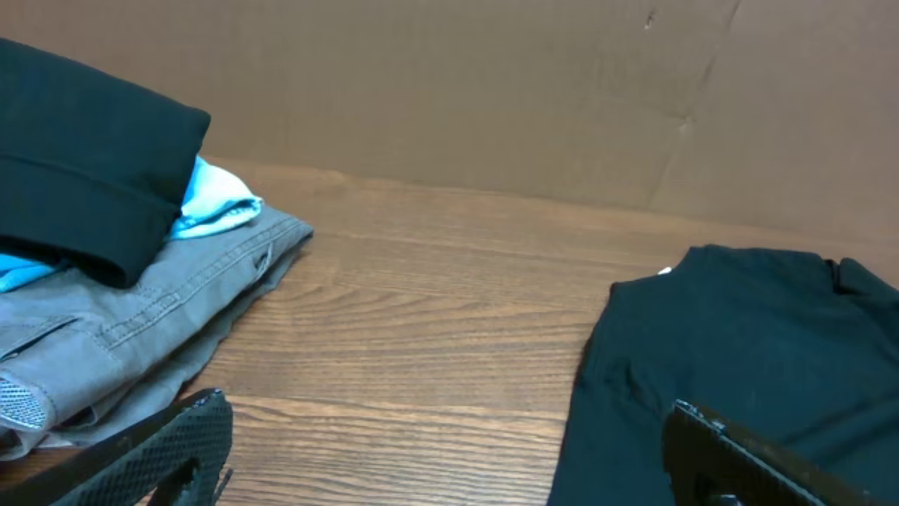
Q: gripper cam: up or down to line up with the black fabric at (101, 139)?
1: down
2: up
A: 2: up
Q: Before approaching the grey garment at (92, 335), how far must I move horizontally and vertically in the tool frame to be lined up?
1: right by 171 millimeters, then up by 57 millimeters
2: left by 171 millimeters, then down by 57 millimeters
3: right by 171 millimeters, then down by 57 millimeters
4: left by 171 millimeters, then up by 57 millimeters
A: 2: left by 171 millimeters, then down by 57 millimeters
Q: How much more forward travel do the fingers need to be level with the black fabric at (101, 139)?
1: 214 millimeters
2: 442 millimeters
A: 1: 214 millimeters
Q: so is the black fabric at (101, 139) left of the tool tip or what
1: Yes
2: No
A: 1: Yes
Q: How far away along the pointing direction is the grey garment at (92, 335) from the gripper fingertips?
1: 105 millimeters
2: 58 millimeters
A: 1: 105 millimeters
